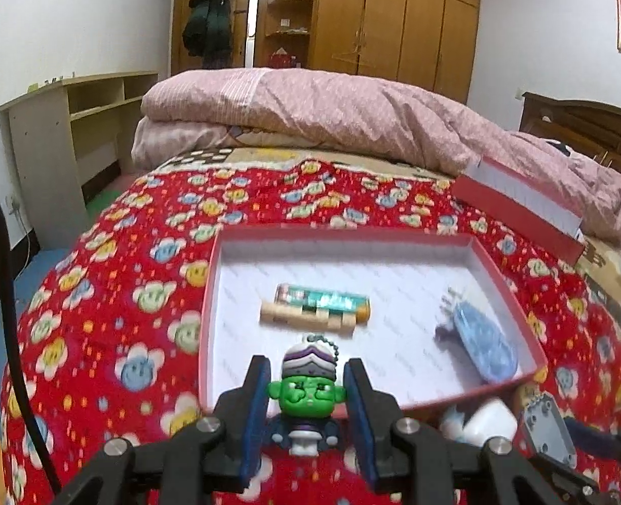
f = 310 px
1. From this vantage point, how far off is the spot at 454,439 (inches)?
6.5 inches, roughly.
2. Now determine: the spot at 343,105 or the spot at 62,309, which is farther from the camera?
My answer is the spot at 343,105.
3. Given the spot at 565,215 and the spot at 492,149, return the one farther from the camera.
Probably the spot at 492,149.
4. Identify the one closer to the camera: the spot at 319,369 or the spot at 437,416.
The spot at 319,369, by the look of it.
5. Give an estimate of the distance between the spot at 319,369 and the spot at 343,105. I need it in inches.
30.8 inches or so.
